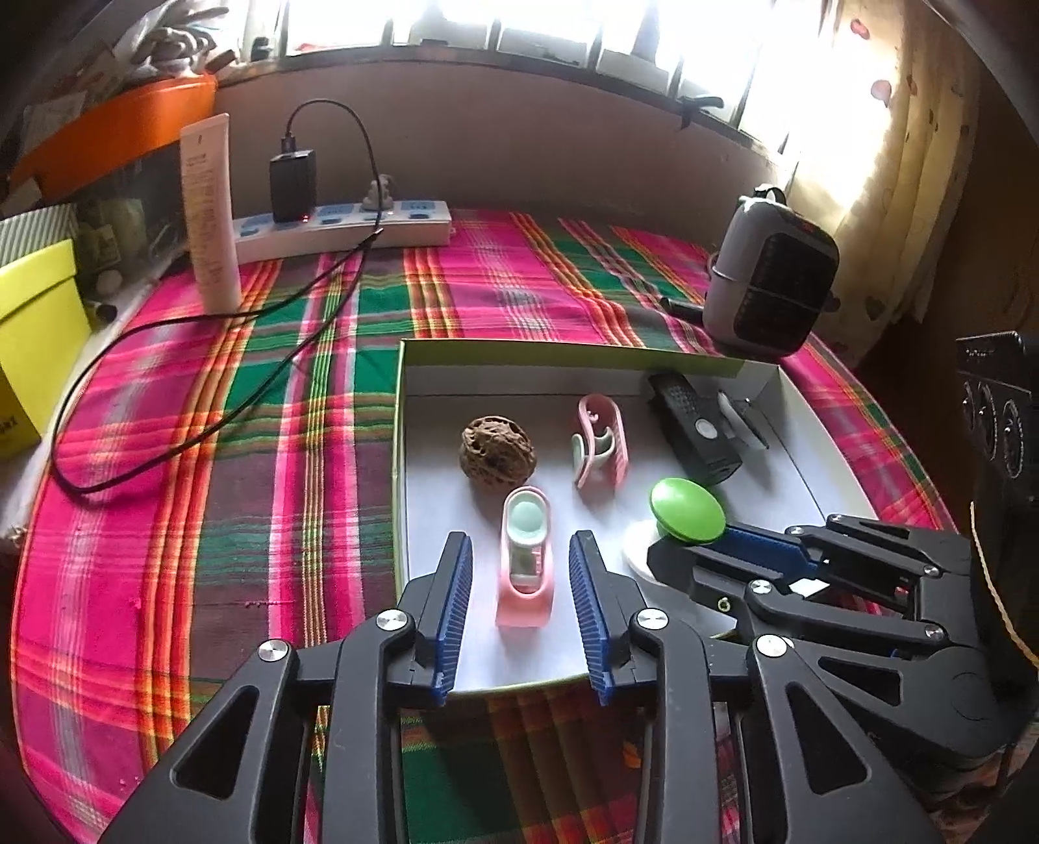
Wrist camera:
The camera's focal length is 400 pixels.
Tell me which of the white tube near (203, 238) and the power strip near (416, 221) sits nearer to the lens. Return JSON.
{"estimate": "white tube"}

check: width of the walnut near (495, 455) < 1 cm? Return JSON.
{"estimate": false}

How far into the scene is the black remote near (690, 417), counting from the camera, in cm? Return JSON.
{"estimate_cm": 19.2}

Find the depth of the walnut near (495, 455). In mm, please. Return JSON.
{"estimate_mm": 154}

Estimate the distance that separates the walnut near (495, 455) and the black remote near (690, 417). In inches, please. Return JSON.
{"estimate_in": 4.2}

